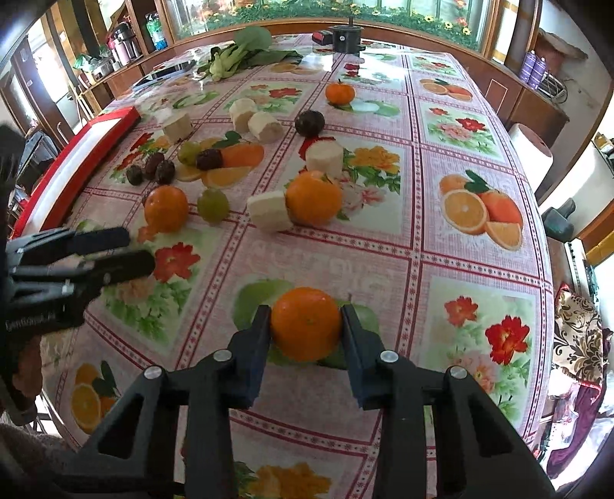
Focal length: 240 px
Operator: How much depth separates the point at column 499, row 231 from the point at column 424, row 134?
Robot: Approx. 0.058m.
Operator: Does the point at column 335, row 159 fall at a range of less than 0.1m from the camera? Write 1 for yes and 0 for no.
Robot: 0
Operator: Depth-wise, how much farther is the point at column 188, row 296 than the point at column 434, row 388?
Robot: Approx. 0.080m.
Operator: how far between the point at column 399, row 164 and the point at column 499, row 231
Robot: Approx. 0.103m.
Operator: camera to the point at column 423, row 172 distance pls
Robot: Approx. 0.175m.
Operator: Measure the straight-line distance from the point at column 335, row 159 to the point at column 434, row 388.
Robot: Approx. 0.152m.
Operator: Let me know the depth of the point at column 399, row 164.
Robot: Approx. 0.181m.
